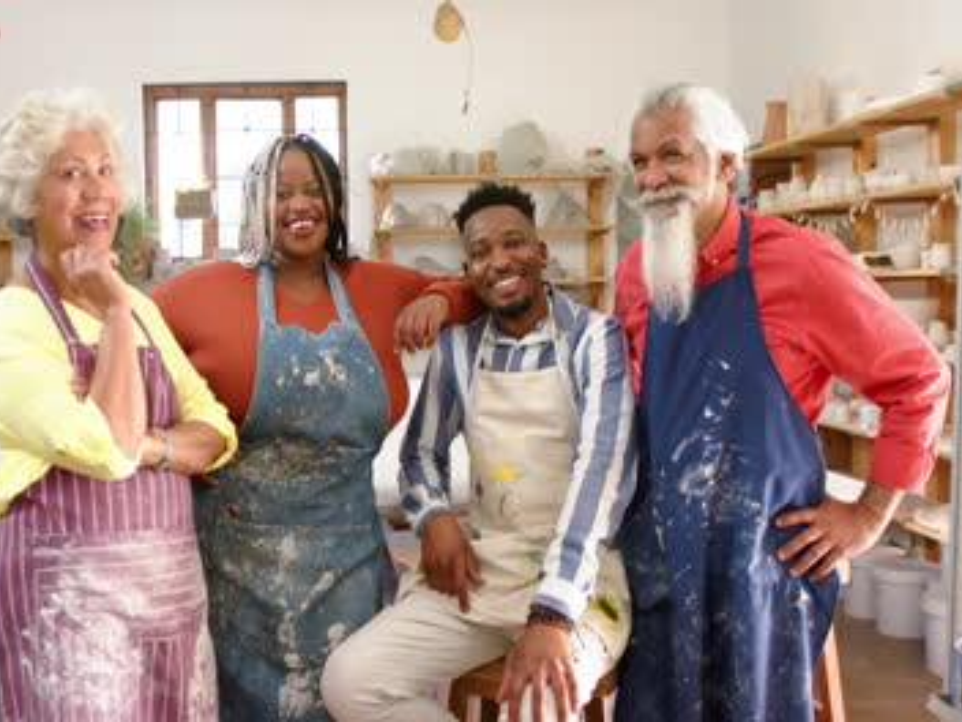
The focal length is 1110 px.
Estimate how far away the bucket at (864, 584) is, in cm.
511.7
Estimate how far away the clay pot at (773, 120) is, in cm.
652.3
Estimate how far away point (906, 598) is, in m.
4.820
